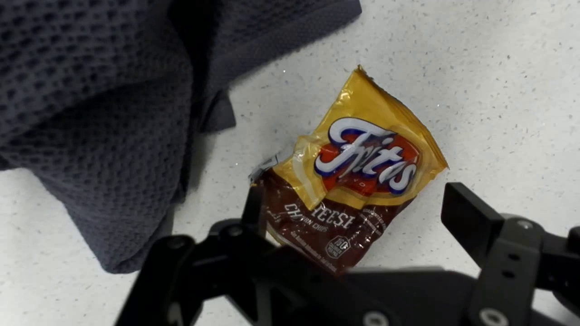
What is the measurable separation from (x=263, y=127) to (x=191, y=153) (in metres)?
0.052

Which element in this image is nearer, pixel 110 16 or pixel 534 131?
pixel 110 16

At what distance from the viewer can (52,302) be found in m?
0.266

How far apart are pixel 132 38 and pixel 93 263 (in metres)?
0.206

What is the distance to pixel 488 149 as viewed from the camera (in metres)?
0.264

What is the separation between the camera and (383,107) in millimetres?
205

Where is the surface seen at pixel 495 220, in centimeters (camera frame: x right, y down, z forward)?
(7.6, 2.2, 12.5)

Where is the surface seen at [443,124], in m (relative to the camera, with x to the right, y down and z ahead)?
(0.114, -0.029, 0.250)

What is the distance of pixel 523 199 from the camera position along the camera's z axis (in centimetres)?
29.2

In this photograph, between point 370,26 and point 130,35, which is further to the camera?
point 370,26

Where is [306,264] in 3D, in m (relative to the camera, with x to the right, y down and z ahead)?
(0.004, 0.028, 0.092)

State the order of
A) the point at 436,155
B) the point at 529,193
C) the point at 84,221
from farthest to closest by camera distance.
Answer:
1. the point at 529,193
2. the point at 436,155
3. the point at 84,221

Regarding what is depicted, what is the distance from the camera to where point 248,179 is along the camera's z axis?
9.69 inches

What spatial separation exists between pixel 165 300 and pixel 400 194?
7.51 inches

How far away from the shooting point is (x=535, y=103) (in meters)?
0.253

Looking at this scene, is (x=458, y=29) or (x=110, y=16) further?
(x=458, y=29)

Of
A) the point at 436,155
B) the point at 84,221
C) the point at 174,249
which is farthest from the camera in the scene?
the point at 436,155

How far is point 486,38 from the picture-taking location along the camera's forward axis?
0.227m

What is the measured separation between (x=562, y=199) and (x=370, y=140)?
0.709ft

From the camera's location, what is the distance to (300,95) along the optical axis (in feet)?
0.743

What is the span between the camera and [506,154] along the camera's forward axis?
269 millimetres

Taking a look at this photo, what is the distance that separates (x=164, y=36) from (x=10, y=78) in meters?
0.061

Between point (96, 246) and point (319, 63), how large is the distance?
0.605ft
